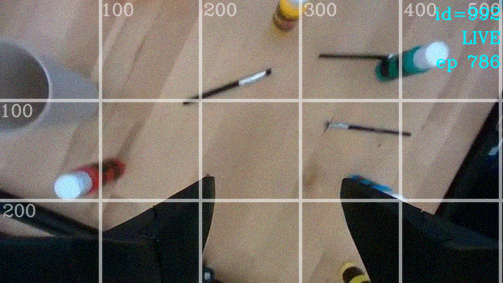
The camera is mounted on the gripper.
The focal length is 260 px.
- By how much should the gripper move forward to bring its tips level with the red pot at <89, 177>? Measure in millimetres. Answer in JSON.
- {"answer_mm": 153}
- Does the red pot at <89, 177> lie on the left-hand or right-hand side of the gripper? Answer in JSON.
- {"answer": "left"}
